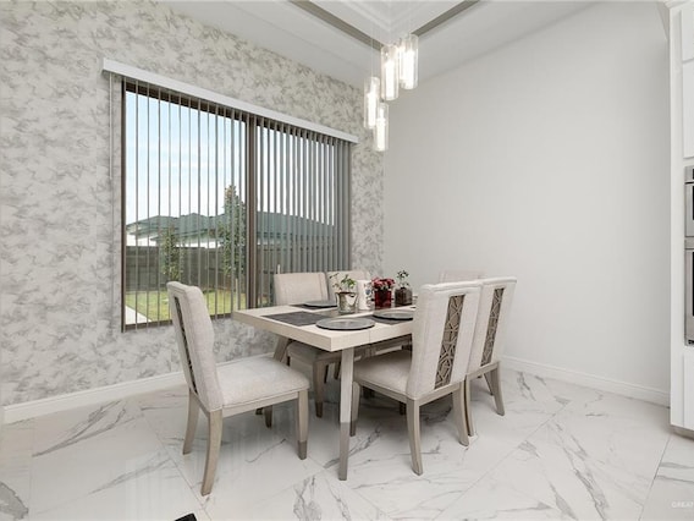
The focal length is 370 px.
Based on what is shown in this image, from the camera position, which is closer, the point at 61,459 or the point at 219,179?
the point at 61,459

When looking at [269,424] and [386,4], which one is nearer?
[269,424]

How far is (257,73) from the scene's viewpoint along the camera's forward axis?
11.6 feet

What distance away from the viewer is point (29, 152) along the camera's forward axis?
2412 mm

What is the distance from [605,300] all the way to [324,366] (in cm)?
228

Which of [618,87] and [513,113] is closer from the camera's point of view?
[618,87]

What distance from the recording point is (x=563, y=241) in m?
3.12

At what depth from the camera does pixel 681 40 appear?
2.11 m

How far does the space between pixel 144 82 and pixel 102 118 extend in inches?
16.5

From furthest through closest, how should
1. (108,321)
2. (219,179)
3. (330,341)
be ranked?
(219,179)
(108,321)
(330,341)

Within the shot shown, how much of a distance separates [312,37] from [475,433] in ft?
11.5

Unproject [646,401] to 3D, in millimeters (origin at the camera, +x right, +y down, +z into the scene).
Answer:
(2208, 1039, 2669)

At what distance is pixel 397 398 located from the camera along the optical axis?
1.88 m

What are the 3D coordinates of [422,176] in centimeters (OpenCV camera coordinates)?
(88, -98, 426)

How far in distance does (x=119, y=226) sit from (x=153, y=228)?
0.23 meters

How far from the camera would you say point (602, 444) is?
2077 millimetres

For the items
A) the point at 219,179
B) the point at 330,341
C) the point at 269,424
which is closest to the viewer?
the point at 330,341

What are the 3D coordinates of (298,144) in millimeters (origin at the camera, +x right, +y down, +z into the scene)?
(-506, -1212, 3845)

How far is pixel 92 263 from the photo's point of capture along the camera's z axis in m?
2.65

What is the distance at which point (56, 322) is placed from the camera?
2.52m

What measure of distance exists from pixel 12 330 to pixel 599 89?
457cm

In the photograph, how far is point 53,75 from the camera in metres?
2.49

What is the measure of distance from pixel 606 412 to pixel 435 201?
249 cm
